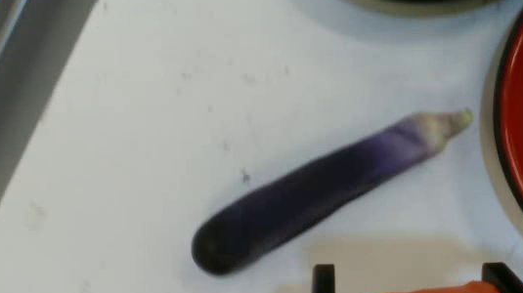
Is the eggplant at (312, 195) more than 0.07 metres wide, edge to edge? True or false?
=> false
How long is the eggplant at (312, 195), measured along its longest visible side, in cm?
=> 19 centimetres
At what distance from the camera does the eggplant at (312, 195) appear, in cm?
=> 38 centimetres
